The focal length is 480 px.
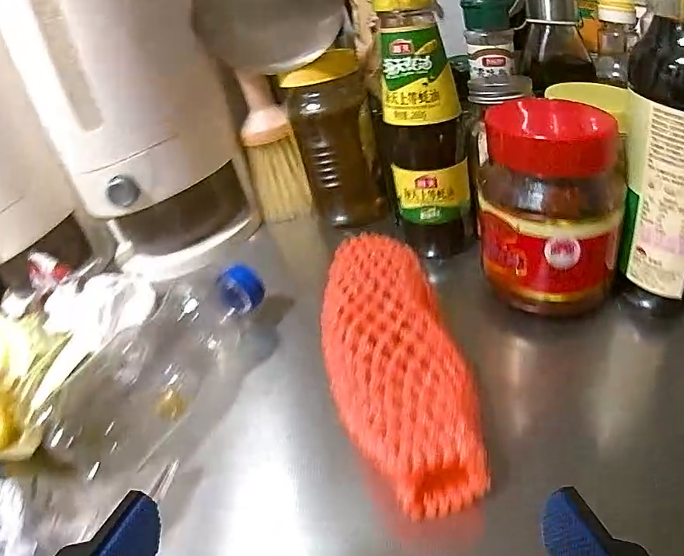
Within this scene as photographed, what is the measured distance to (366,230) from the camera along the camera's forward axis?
0.39 metres

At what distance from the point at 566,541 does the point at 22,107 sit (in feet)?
1.56

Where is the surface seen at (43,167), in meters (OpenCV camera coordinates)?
(-0.273, -0.115, 0.374)

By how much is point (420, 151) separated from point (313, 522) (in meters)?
0.22

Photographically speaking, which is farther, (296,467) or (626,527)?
(296,467)

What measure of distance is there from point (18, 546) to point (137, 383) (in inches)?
5.69

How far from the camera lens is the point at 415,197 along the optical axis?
12.39 inches

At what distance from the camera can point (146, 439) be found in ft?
0.84

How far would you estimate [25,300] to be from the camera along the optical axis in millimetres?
429

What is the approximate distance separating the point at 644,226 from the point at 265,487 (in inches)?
9.65

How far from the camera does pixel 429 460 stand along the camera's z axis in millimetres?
161

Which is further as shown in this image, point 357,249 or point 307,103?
point 307,103

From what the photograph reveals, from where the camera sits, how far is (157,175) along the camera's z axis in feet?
1.13

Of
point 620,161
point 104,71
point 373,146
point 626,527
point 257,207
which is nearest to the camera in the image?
point 626,527

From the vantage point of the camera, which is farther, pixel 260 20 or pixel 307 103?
pixel 307 103

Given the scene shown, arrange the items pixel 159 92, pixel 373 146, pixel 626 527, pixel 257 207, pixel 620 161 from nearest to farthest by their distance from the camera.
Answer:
pixel 626 527 < pixel 620 161 < pixel 159 92 < pixel 373 146 < pixel 257 207

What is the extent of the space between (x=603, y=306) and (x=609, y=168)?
0.308 feet

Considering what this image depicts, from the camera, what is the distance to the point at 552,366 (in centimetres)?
23.8

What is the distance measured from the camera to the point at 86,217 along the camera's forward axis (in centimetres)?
43.2

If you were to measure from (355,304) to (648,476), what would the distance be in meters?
0.16

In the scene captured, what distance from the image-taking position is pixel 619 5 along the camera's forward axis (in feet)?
0.93

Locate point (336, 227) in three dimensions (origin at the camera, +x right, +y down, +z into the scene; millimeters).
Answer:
(-5, -42, 402)

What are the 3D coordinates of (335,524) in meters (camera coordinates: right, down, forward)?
(-0.003, 0.109, 0.192)
